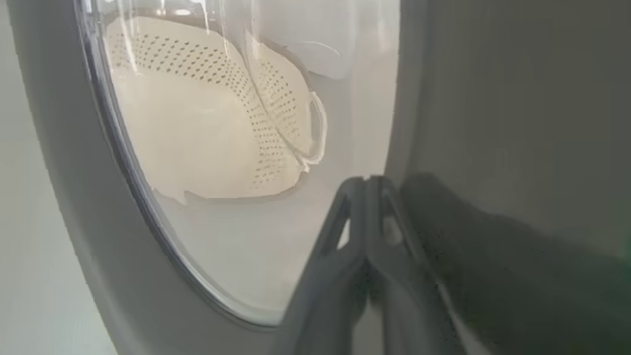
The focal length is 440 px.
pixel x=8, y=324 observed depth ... 52.9 centimetres
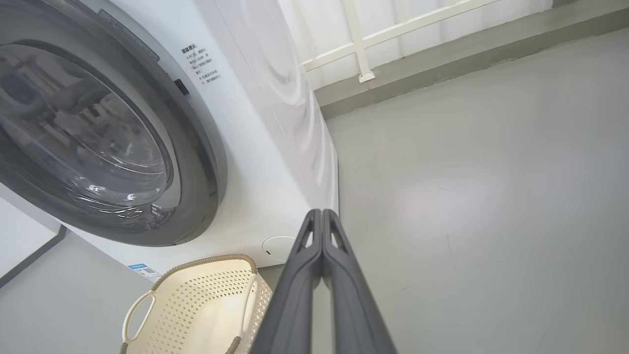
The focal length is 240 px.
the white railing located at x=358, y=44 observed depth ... 96.0 centimetres
